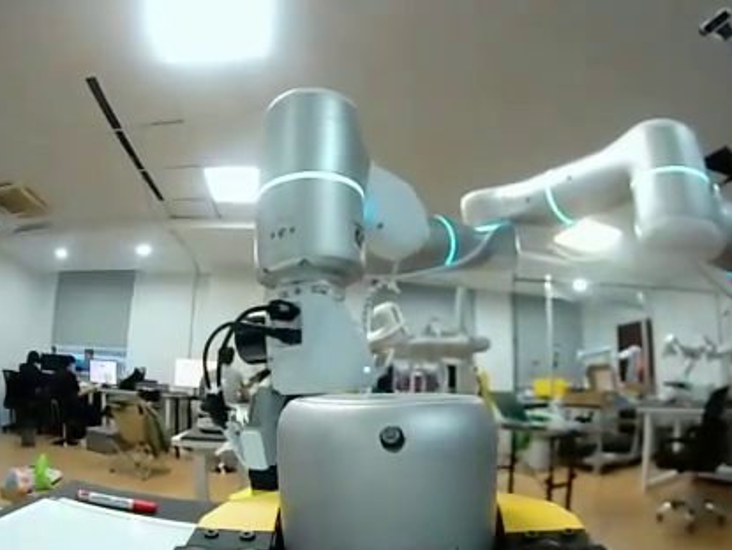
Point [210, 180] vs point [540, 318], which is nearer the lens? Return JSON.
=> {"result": "point [210, 180]"}
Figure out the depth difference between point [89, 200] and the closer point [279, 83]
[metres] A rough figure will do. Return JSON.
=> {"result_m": 1.0}
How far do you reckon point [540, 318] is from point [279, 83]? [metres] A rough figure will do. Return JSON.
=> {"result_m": 4.1}
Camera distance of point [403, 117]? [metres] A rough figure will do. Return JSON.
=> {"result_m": 2.3}
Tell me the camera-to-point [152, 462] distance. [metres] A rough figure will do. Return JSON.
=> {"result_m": 3.2}
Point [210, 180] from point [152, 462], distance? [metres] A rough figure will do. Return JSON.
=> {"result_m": 2.9}
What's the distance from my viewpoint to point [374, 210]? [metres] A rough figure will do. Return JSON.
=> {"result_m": 0.4}
